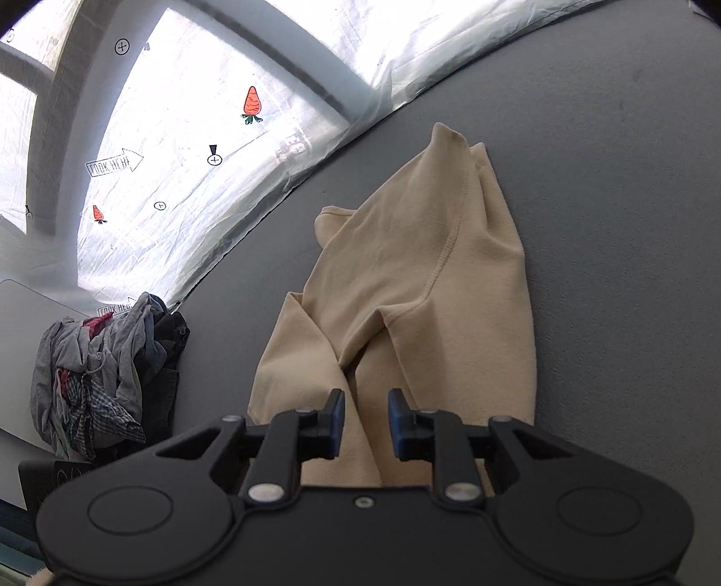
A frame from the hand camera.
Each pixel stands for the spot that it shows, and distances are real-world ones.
The Euclidean distance from point (626, 350) to point (593, 373) measures 2 cm.
The Euclidean distance from point (188, 239) to point (461, 272) measures 71 cm.
The Euclidean distance from point (185, 399) to point (193, 304) measures 27 cm.
Point (185, 399) lies at roughly 52 cm from the camera.
Of point (461, 272) and point (593, 373), the shallower in depth is point (593, 373).
Point (626, 350) is at a depth of 13 cm.
Looking at point (170, 295) and point (193, 304), the camera sits closer to point (193, 304).
Point (188, 239) is at a depth of 69 cm.
